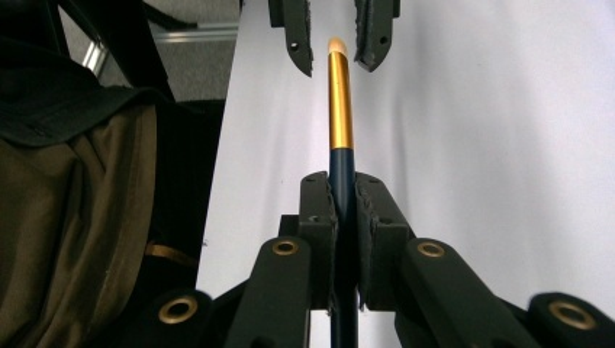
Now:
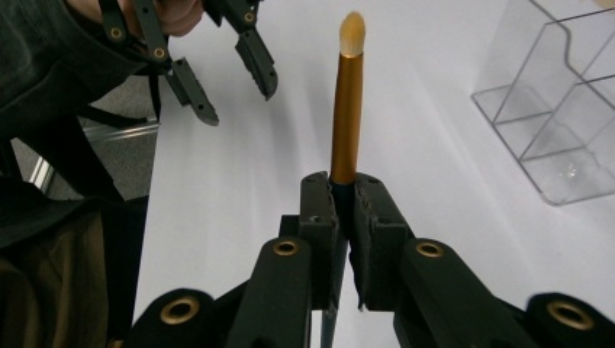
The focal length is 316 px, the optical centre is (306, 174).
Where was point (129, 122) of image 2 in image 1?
[179, 25]
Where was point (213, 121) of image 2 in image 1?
moved
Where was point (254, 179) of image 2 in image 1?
[354, 91]
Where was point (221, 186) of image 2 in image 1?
[311, 92]
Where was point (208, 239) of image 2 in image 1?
[291, 153]
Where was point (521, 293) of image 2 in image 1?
out of view
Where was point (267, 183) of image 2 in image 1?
[371, 99]
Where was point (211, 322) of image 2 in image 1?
on the gripper
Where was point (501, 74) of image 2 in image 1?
out of view
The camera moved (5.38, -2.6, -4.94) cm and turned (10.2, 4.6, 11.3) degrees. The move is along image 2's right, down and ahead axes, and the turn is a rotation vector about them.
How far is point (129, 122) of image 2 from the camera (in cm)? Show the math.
In image 1: (179, 25)
Lens distortion: small
With the camera's turn undone = (179, 25) rotated by (-10.2, -4.6, -11.3) degrees = (136, 113)
Disparity in y = 113 - 122 = -9 px, too small to triangulate
Depth ~ 124.2 cm
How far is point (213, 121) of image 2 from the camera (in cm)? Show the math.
In image 1: it moved, so can't triangulate
Depth ~ 19.1 cm
